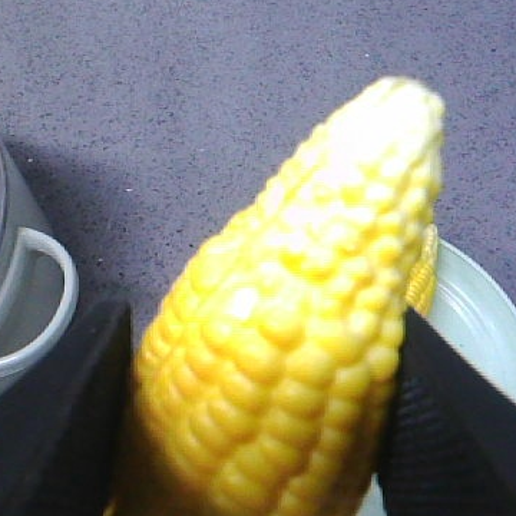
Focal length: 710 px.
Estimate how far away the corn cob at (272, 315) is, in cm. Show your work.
Real size ≈ 3.5 cm
Edges: (170, 289), (399, 348)
Size in the image = √((399 − 170)² + (348 − 289)²) = 236 px
Distance = focal length × real size / size in the image = 710 × 3.5 / 236 = 10.5 cm
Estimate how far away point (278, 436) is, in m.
0.093
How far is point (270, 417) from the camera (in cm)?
9.3
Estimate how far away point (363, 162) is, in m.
0.103
